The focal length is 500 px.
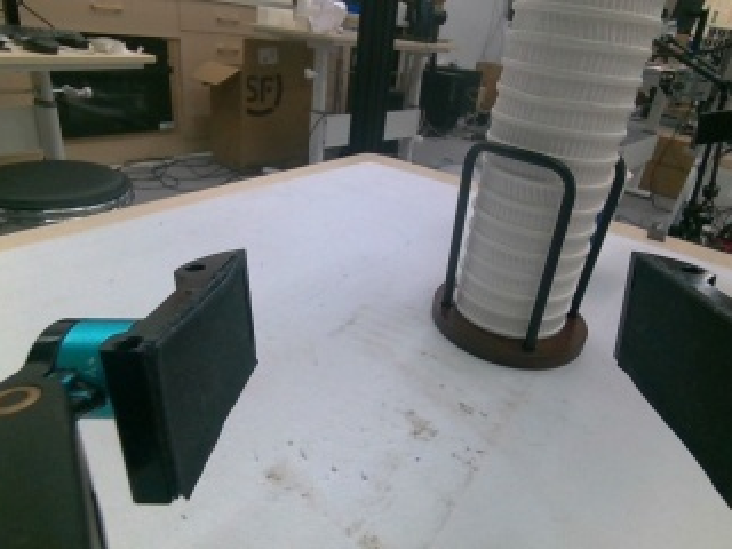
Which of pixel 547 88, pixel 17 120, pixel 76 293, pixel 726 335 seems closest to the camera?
pixel 726 335

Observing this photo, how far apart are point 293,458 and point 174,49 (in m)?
2.805

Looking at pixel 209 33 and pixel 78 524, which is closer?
pixel 78 524

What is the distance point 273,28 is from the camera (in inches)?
85.43

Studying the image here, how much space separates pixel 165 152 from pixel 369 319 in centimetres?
270.4

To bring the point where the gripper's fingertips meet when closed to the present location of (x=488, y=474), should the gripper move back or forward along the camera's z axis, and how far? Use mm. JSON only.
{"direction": "forward", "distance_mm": 116}

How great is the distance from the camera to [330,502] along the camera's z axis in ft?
0.687

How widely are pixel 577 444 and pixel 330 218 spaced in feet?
1.053

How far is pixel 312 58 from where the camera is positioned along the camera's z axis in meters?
2.578

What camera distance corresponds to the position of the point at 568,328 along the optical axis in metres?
0.329

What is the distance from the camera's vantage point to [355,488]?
217 millimetres

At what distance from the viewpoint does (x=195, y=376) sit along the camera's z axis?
0.075 metres

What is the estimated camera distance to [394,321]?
339mm

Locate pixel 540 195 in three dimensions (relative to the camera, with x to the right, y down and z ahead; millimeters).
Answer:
(97, -44, 271)

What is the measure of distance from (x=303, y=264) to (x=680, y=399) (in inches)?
13.27

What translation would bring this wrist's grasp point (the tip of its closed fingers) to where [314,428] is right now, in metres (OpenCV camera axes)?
(-0.040, 0.068, 0.132)

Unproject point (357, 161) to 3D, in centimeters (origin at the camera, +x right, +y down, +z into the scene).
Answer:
(-1.1, -16.1, 70.6)

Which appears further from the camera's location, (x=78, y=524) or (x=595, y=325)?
(x=595, y=325)

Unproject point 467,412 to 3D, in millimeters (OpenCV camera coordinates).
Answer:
(55, 75, 265)

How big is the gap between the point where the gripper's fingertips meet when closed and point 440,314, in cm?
22.7

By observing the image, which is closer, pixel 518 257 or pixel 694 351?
pixel 694 351

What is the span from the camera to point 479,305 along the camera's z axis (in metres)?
0.316

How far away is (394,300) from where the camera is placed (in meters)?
0.365

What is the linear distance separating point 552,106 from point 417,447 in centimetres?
18.7

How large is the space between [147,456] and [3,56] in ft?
5.051

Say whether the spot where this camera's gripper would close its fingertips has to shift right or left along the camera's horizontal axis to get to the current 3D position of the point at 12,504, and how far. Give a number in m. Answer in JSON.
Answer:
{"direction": "left", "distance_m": 0.047}

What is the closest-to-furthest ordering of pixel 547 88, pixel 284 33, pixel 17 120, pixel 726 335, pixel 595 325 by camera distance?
pixel 726 335 → pixel 547 88 → pixel 595 325 → pixel 17 120 → pixel 284 33
